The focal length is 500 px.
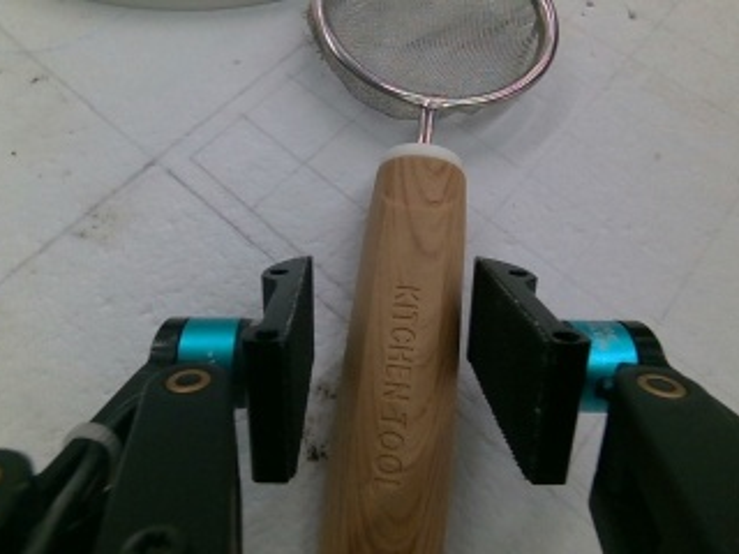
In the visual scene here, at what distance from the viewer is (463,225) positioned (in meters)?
0.104

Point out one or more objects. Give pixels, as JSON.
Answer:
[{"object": "small steel mesh strainer", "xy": [400, 347]}]

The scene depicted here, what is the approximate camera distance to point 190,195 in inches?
5.08

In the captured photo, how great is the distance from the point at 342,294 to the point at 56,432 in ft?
0.228

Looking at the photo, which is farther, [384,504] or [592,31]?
[592,31]

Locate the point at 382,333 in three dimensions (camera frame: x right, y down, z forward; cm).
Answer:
(0.2, 1.1, 10.2)

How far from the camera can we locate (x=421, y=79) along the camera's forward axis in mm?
151

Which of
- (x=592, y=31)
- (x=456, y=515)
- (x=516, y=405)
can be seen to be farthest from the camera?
(x=592, y=31)

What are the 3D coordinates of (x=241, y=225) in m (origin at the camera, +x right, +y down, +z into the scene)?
(-0.033, -0.013, 0.127)

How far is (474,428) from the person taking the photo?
0.368 feet

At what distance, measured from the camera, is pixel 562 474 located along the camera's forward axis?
0.075 m

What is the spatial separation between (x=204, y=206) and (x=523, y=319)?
87 millimetres

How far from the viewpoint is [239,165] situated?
13.4 cm

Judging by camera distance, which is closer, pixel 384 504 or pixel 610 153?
pixel 384 504

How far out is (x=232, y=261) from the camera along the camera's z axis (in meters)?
0.123

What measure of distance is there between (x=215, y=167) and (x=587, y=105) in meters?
0.110

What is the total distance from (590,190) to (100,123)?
13.7 cm

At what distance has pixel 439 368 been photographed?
0.289 feet
